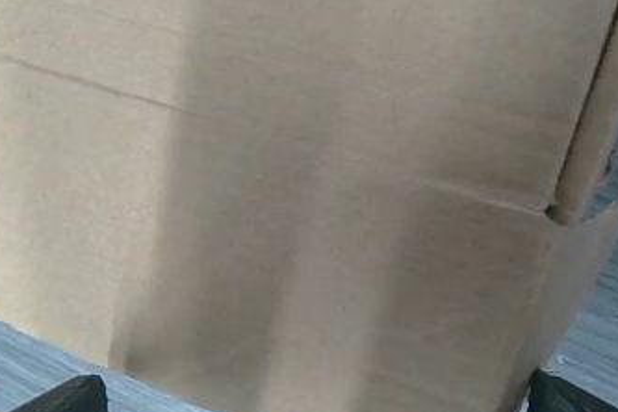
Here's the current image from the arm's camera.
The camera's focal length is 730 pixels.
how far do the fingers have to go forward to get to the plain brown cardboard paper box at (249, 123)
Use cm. roughly 1.9 cm
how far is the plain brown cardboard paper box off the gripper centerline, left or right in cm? left 1.0 cm
